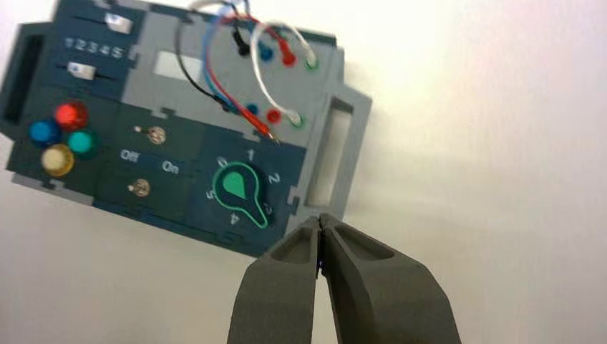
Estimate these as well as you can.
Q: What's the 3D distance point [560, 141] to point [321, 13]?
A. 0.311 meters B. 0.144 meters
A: A
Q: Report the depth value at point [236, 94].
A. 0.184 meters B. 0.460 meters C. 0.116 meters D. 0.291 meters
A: D
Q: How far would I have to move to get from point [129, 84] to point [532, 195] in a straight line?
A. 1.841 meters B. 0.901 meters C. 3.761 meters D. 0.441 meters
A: D
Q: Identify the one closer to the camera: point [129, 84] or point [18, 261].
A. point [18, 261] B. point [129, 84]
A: B
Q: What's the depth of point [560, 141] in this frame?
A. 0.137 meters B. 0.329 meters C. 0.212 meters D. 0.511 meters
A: B
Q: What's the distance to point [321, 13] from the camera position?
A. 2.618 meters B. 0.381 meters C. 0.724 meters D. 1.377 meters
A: B
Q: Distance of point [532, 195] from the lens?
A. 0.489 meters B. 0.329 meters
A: B
